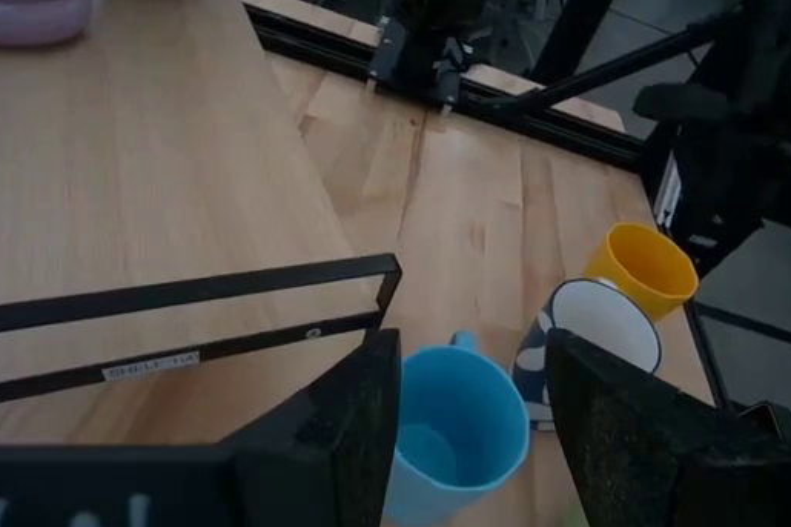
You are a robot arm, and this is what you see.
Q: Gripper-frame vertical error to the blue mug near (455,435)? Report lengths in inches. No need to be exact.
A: Move 7 in down.
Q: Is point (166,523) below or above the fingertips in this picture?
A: In the picture, point (166,523) is below the fingertips.
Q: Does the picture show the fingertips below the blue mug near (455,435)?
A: No.
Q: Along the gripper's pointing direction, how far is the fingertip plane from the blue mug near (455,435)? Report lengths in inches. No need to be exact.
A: 8 in ahead.
